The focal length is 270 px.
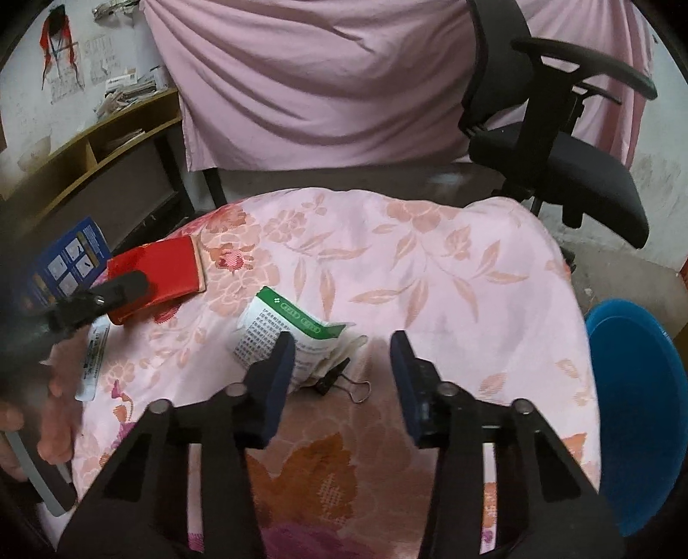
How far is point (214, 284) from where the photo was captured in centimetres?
18.0

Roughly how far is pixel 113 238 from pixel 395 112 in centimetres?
131.2

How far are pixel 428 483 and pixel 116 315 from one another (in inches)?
8.27

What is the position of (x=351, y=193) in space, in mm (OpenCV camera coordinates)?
(10, -65, 208)

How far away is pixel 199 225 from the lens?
0.235m

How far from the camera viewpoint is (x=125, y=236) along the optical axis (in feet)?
3.210

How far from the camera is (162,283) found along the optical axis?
0.159 metres

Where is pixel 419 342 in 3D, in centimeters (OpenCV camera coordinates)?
(4.2, 3.6, 13.0)

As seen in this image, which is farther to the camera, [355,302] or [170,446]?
[355,302]

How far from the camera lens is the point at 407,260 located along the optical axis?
6.35 inches

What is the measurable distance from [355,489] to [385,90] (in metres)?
0.908

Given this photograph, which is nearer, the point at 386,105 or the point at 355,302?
the point at 355,302

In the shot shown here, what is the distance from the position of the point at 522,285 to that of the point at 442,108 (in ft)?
2.592

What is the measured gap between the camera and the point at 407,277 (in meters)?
0.155

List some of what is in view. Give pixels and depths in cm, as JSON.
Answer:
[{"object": "black binder clip", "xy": [339, 380], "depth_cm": 12.4}, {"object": "floral-covered table", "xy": [452, 267], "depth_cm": 15.1}]

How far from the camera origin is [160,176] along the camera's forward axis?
1.130 meters

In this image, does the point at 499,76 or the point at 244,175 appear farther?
the point at 244,175

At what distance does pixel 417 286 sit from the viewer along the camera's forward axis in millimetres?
151
